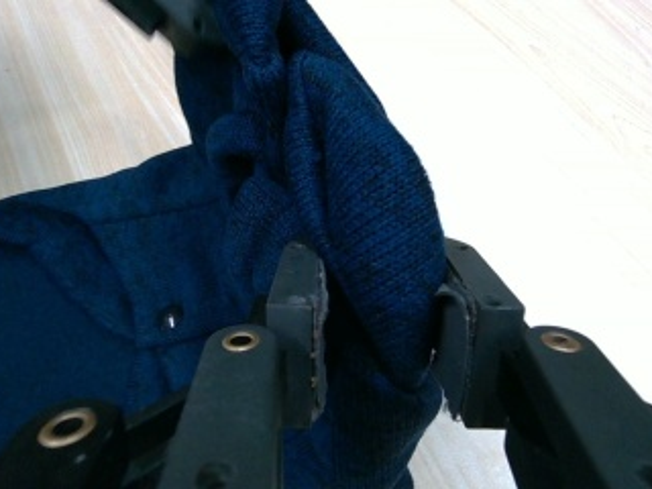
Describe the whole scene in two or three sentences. Black gripper jaws reach in from the bottom of the view and hold a thick fold of navy blue knit fabric. The rest of the garment, with a shiny dark button or snap, spreads out to the left, and part of another black device is visible at the top. Everything is above a pale wood-grain surface that looks very bright on the right.
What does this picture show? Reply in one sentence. A black robotic gripper is pinching a bunched-up part of a dark blue knit garment above a light wood-grain surface.
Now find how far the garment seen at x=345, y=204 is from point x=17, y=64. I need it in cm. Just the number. 32.2
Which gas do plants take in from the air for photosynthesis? Carbon dioxide
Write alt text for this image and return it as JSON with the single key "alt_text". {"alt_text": "Close-up of black gripper jaws holding a fold of dark blue knit fabric over a pale wood-grain surface"}
